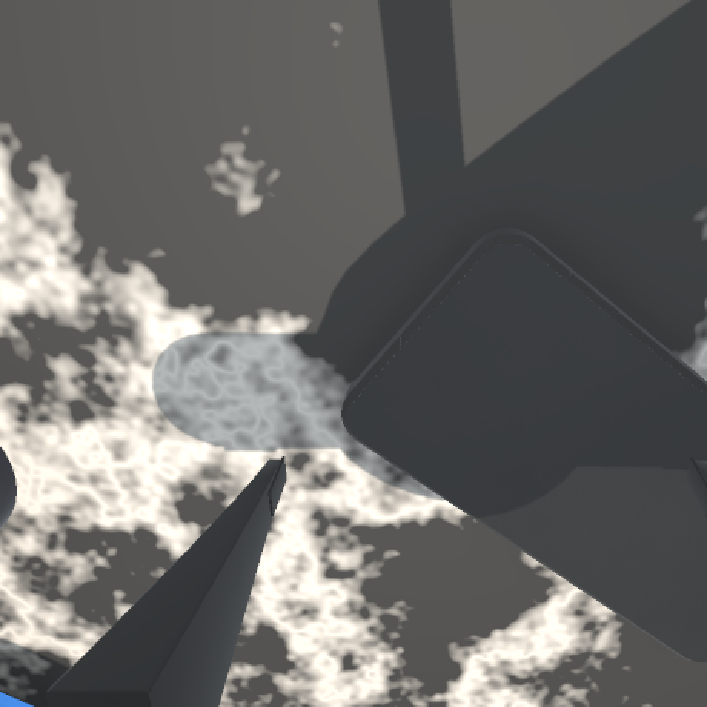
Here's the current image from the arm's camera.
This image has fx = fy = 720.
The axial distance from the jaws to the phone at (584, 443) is 2 centimetres.
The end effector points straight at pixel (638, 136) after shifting 4 centimetres right and 8 centimetres up.
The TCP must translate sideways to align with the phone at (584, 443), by 3 centimetres right.
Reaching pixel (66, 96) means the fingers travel 10 centimetres left, 9 centimetres up and 2 centimetres forward.
